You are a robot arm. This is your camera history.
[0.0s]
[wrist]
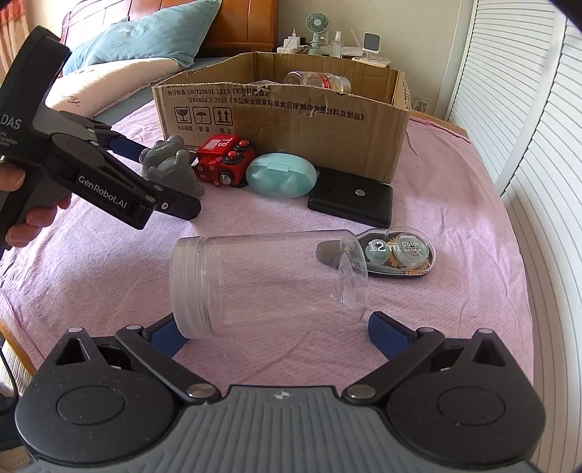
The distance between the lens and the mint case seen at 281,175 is 8 inches.
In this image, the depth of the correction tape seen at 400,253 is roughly 7 inches.
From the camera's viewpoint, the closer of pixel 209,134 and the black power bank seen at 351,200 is the black power bank seen at 351,200.
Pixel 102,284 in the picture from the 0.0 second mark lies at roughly 6 inches from the camera.
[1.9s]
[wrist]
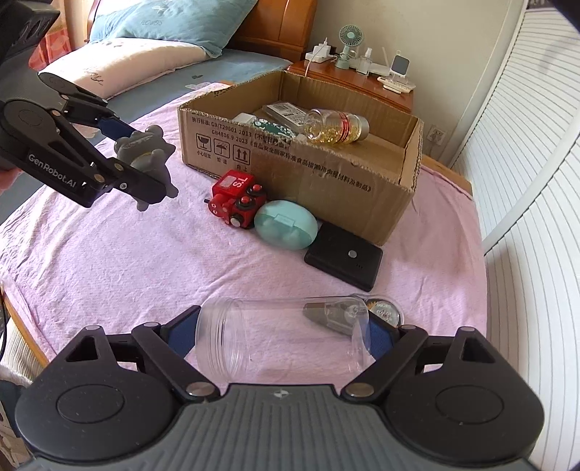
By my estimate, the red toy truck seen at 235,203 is 9 inches from the camera.
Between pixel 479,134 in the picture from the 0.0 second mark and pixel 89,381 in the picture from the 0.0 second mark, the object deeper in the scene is pixel 479,134 in the picture from the 0.0 second mark.
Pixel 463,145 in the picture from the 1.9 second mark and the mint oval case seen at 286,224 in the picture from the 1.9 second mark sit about 49 inches from each other.
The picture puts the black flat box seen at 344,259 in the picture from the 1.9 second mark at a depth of 9 inches.
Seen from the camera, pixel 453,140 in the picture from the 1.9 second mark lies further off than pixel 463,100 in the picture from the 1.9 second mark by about 6 inches.
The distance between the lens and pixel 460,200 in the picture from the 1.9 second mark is 14 inches.
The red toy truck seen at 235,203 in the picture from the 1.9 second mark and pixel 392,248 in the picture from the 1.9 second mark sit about 7 inches from each other.
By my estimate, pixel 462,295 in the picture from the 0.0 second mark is 6 inches from the camera.
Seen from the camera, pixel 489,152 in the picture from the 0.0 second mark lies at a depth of 24 inches.
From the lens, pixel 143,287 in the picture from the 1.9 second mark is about 8 inches away.
